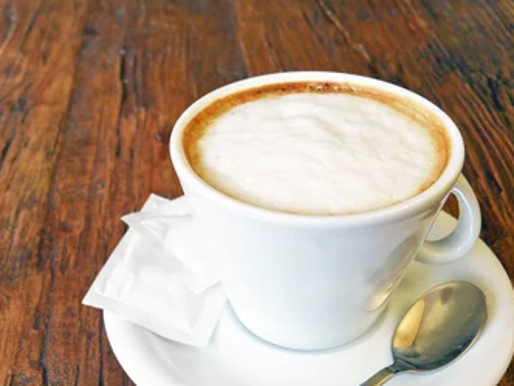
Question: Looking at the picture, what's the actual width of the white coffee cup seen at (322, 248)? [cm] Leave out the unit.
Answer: 9.3

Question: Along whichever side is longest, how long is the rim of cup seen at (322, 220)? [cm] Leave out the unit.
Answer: 9.4

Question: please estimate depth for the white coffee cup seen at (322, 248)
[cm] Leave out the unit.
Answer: 37.2

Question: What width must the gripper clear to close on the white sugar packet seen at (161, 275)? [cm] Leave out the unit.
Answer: 5.2

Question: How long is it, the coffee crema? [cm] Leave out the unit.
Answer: 9.1

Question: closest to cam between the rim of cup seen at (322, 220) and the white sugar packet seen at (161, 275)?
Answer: rim of cup

